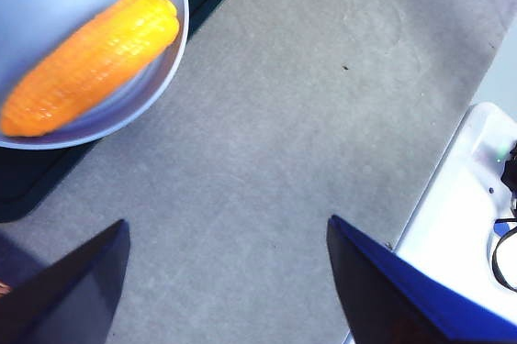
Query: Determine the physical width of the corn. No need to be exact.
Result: 0.04 meters
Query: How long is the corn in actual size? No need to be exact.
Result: 0.13 meters
